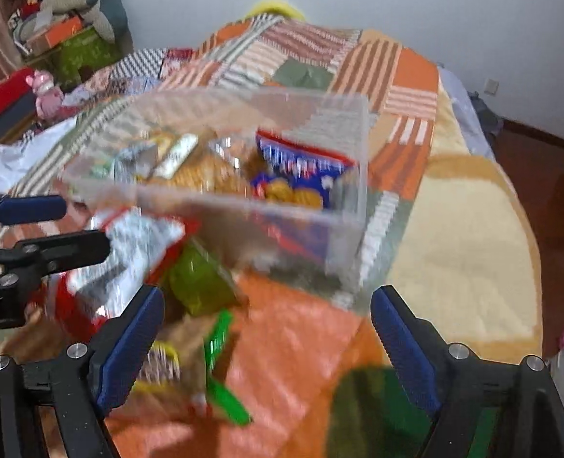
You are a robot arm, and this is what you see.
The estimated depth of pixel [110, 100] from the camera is 393 mm.
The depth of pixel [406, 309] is 92 mm.
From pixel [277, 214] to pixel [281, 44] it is 561 mm.
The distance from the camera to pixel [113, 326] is 80 mm.
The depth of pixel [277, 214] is 180 mm.
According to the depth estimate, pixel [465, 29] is 1068 mm from the camera.
